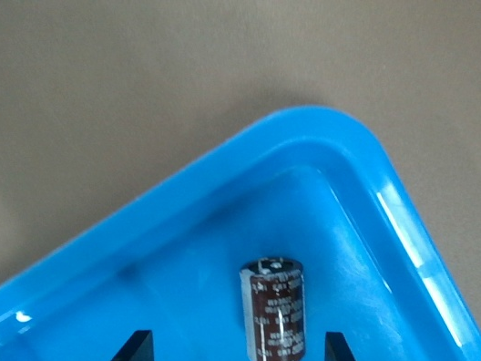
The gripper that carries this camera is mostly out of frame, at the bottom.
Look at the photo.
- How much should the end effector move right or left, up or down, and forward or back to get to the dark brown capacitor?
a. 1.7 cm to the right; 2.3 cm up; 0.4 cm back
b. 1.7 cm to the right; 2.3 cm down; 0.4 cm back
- a
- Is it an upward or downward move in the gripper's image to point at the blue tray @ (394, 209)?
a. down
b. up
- b
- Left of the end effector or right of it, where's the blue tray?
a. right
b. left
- a
